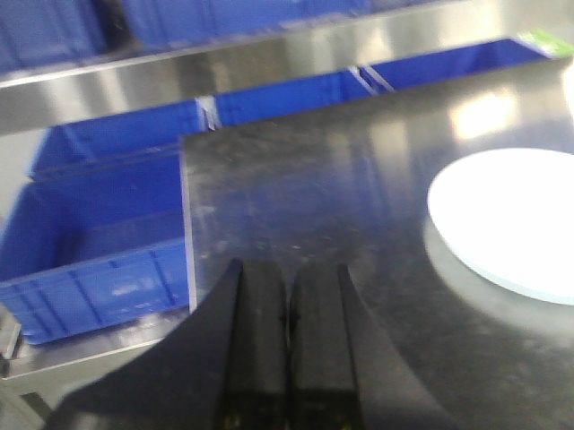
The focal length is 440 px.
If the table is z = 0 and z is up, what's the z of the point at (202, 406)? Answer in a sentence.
Measured up from the table, the point at (202, 406) is at 22.0 cm.
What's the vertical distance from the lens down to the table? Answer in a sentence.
The camera is 28.0 cm above the table.
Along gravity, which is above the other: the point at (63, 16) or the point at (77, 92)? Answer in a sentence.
The one that's higher is the point at (63, 16).
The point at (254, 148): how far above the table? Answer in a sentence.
The point at (254, 148) is 0.0 cm above the table.
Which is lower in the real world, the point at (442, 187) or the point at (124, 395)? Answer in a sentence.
The one that's lower is the point at (442, 187).
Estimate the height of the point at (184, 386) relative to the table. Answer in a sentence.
Relative to the table, the height of the point at (184, 386) is 21.8 cm.
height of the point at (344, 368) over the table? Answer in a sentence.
The point at (344, 368) is 20.7 cm above the table.
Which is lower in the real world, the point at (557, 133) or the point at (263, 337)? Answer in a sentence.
Of the point at (557, 133) and the point at (263, 337), the point at (557, 133) is lower.
